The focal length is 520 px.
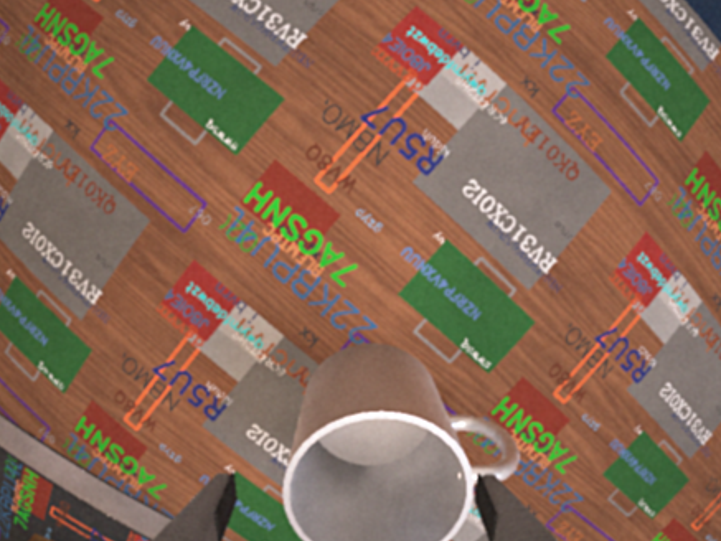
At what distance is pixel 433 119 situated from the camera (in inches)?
12.34

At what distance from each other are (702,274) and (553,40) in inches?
7.95

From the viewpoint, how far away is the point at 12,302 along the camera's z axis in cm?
32.5

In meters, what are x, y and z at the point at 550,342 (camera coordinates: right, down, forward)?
(0.129, 0.048, 0.334)

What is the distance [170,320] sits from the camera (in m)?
0.33

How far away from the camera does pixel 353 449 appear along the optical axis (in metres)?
0.34

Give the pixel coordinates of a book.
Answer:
(43, 500)

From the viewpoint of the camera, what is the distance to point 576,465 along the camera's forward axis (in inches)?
13.71

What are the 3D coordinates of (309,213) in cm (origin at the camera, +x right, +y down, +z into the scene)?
(-3.2, -3.6, 32.1)

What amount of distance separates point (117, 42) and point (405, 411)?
0.30m

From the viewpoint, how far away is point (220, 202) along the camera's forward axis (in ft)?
1.04

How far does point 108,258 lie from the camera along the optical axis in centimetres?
32.2

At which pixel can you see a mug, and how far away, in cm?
(381, 464), 34.0 cm

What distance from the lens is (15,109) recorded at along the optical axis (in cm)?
30.6
